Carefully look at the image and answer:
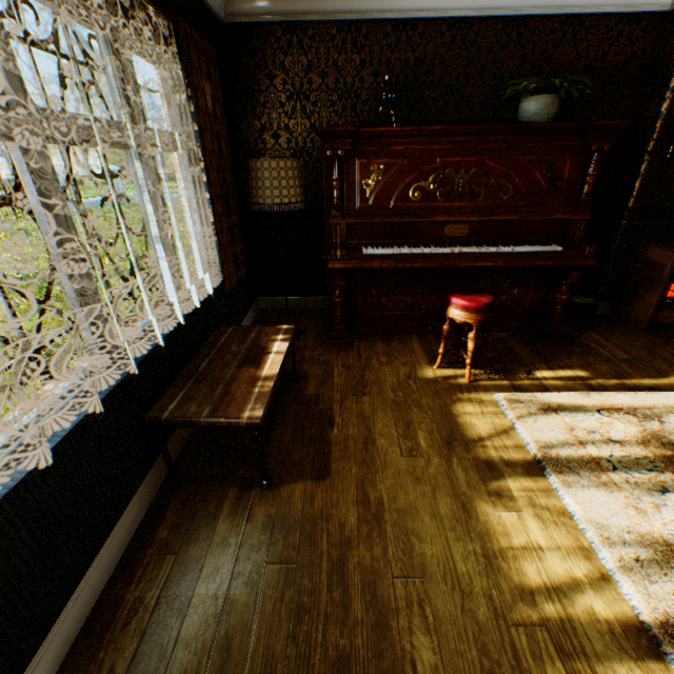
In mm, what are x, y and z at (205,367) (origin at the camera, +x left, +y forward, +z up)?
(882, 2268, -202)

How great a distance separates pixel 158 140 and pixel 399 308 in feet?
8.69

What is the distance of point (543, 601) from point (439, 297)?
9.05ft

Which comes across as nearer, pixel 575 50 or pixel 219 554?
pixel 219 554

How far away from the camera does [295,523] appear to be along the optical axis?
6.08 ft

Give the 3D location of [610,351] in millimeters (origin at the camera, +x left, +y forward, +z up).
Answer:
(-2799, 3451, -146)

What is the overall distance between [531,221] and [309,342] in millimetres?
2531

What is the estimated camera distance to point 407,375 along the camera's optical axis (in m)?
3.12

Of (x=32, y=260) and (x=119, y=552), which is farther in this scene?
(x=32, y=260)

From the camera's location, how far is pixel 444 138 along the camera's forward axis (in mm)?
3031

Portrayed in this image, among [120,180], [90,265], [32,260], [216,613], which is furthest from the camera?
[120,180]

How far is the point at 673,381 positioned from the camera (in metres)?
2.96

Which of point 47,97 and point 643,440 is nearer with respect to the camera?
point 47,97

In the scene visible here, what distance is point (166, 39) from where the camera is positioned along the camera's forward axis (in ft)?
7.35

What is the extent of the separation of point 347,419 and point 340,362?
2.75 feet

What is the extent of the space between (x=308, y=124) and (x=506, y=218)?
231 centimetres

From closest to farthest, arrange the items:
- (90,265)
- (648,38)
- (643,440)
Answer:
1. (90,265)
2. (643,440)
3. (648,38)

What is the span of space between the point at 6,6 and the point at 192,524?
225 ft

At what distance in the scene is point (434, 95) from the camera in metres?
3.54

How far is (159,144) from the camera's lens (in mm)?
2314

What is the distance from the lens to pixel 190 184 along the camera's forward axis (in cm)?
313

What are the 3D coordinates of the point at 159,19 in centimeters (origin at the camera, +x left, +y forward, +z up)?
(113, 215, 203)

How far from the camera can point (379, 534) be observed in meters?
1.79
